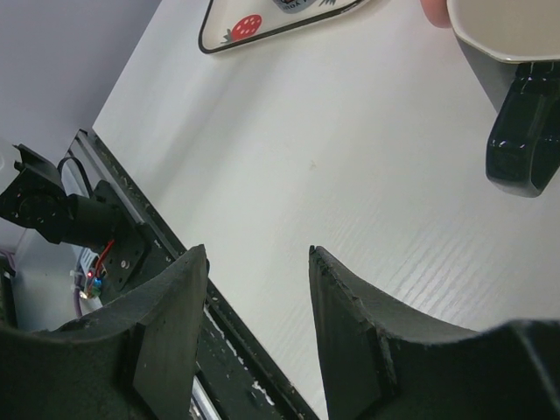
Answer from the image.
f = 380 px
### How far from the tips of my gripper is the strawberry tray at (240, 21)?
~39.8 cm.

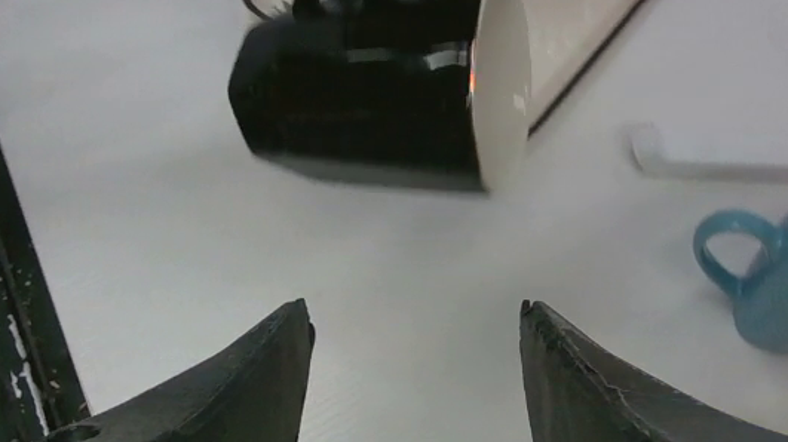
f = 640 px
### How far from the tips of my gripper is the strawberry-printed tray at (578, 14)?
~44.4 cm.

